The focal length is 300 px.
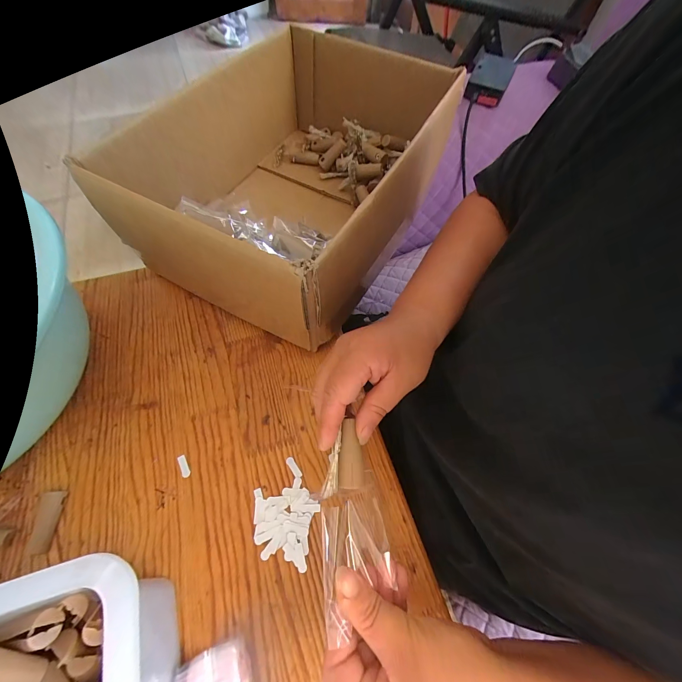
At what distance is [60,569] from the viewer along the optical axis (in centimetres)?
17.7

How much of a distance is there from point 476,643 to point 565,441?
0.126 metres

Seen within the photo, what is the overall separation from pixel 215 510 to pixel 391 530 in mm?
170

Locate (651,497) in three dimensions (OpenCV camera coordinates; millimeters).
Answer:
(155, 78, 149)

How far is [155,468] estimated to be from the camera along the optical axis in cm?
30.5

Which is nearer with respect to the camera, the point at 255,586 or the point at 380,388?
the point at 380,388

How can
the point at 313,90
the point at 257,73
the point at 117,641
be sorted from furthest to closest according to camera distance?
the point at 313,90 → the point at 257,73 → the point at 117,641

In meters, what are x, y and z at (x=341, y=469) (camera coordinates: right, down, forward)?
(0.000, 0.095, 0.223)

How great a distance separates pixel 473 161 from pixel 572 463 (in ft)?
2.133

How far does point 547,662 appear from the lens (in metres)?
0.175

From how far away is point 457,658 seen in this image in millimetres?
161

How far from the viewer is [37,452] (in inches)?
12.07

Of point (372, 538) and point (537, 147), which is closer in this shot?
point (372, 538)

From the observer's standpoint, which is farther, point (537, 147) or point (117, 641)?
point (537, 147)

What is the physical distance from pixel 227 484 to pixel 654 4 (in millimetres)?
469

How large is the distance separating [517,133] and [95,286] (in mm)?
868

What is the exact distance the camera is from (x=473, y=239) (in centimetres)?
29.4

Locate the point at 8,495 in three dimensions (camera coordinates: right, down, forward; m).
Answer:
(-0.319, 0.148, 0.287)

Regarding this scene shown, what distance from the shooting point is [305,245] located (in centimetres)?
35.6

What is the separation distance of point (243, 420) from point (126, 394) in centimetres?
13.8

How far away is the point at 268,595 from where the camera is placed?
26.0cm

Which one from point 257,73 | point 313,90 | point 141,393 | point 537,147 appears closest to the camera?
point 537,147

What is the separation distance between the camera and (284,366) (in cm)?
35.7
